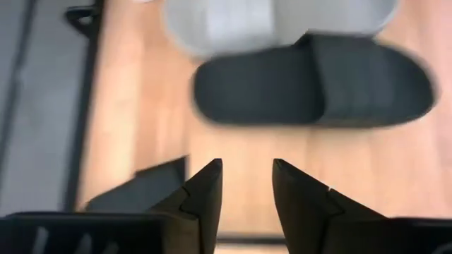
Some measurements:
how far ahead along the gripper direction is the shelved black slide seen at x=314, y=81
Something like 0.136 m.
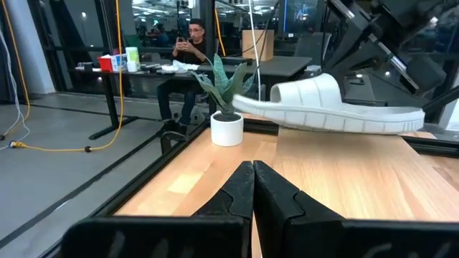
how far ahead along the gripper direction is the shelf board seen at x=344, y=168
Something like 0.161 m.
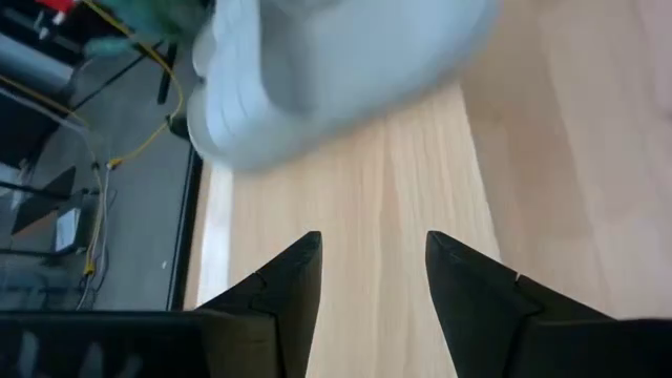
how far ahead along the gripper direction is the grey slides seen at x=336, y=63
Something like 0.145 m.
